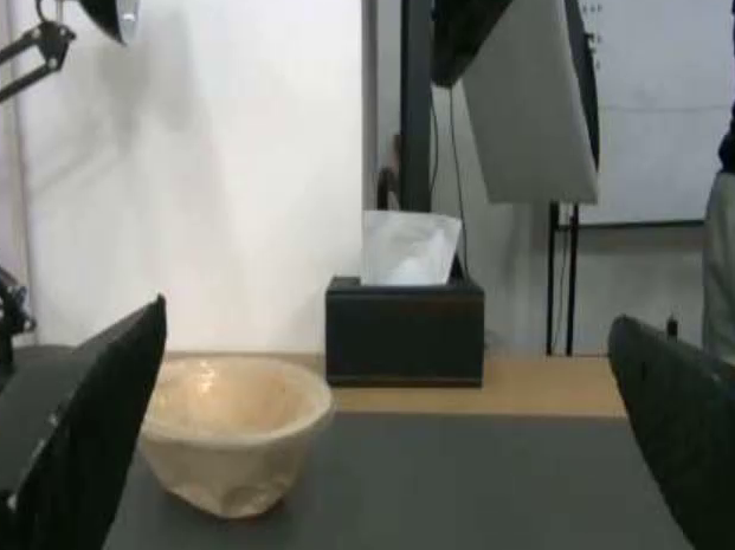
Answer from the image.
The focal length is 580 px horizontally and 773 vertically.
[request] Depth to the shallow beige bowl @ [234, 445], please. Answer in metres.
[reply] 0.38
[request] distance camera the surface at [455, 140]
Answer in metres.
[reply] 2.96
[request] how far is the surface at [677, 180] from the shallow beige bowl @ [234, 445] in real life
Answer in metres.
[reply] 2.79
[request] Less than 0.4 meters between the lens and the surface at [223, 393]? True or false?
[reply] False
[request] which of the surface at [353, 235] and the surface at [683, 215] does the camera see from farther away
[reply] surface at [683, 215]
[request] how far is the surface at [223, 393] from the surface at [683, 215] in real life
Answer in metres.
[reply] 2.68
